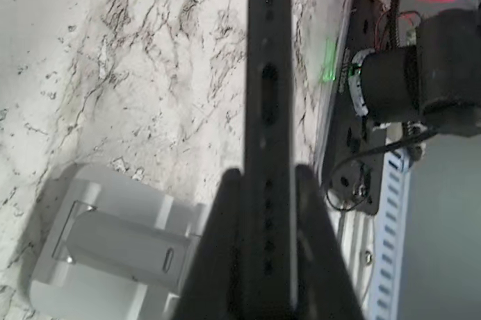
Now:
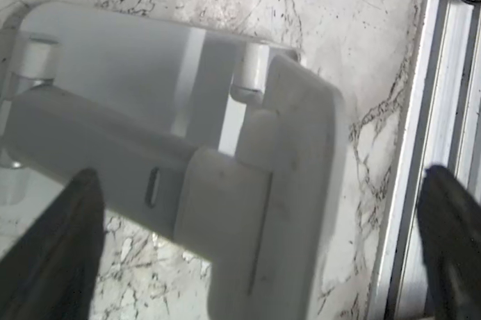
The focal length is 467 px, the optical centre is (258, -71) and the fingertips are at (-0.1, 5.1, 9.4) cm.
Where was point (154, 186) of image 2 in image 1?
[168, 260]
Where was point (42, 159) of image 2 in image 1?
[92, 251]
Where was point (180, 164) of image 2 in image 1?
[183, 246]
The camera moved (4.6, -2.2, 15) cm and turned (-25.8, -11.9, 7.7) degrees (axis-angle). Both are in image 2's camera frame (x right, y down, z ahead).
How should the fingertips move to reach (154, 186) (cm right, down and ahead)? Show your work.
In image 1: (168, 260)
Lens distortion: small, but non-square pixels can throw off triangulation
Depth by eye: about 11.0 cm
Right of the camera: about -2.5 cm
Down from the camera: about 5.7 cm
From the fingertips = (right, down, depth) - fingertips = (-2.5, 5.7, 11.0) - (-0.1, 5.1, 9.4) = (-2.4, 0.6, 1.6) cm
Would the fingertips close on that exact spot? maybe
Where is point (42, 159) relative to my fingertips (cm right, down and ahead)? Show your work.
In image 1: (92, 251)
Lens distortion: small
With the camera's turn undone = (92, 251) rotated by (25.8, 11.9, -7.7) degrees = (237, 4)
Shift in x = 237 - 42 = 195 px
Pixels from centre = 237 - 258 = -21 px
Depth = (focal length * move right - pixels from centre * move ahead) / shift = (467 * 4.6 - (-21) * 15) / 195 = (2148.2 - (-315)) / 195 = 2463.2 / 195 = 12.6 cm
Right of the camera: about -5.9 cm
Down from the camera: about 5.8 cm
From the fingertips = (right, down, depth) - fingertips = (-5.9, 5.8, 12.6) - (-0.1, 5.1, 9.4) = (-5.8, 0.7, 3.2) cm
Would the fingertips close on that exact spot? no
